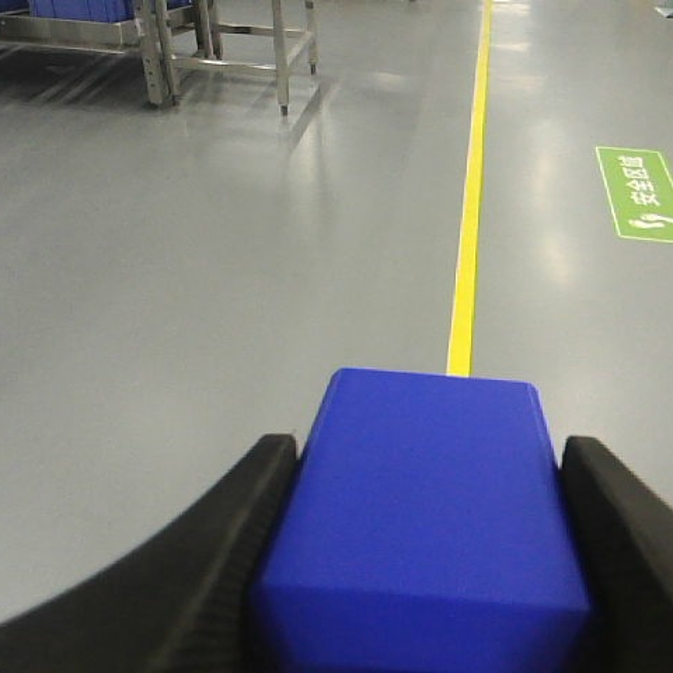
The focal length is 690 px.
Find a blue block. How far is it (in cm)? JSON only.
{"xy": [422, 554], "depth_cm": 11.1}
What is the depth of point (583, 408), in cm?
159.5
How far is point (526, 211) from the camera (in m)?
2.360
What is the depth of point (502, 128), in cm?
295.5
